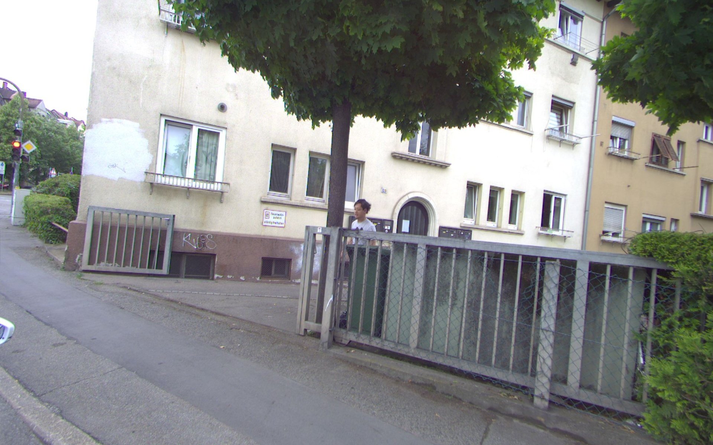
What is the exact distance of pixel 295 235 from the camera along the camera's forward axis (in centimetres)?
822

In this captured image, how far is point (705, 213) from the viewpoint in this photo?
15.3 meters

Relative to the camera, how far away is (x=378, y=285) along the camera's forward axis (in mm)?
3961

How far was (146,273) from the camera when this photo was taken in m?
6.79

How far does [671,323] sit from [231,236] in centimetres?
695

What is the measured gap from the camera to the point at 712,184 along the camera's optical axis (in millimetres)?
15147

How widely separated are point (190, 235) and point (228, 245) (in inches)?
28.9

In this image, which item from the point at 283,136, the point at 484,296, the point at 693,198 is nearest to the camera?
the point at 484,296

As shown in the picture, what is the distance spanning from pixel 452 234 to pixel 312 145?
14.3ft

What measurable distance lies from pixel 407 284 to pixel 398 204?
576 cm

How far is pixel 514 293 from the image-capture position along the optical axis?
3.16 m

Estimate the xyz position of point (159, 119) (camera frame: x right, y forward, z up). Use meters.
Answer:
(-3.80, 7.03, 2.09)

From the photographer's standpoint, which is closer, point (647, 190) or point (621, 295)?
point (621, 295)

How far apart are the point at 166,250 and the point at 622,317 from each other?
7.01m

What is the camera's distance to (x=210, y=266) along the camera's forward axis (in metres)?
7.56

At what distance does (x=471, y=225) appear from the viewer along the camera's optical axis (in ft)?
33.7

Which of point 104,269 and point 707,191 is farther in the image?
point 707,191

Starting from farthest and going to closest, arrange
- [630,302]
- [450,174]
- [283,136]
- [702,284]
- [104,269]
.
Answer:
1. [450,174]
2. [283,136]
3. [104,269]
4. [630,302]
5. [702,284]

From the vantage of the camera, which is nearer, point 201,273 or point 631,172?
point 201,273

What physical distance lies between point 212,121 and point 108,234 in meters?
2.81

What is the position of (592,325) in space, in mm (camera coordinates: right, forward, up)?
(1837, 2874, -703)

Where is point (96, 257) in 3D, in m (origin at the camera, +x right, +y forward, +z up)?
(-4.67, 6.54, -0.43)

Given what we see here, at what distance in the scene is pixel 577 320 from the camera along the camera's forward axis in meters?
2.80
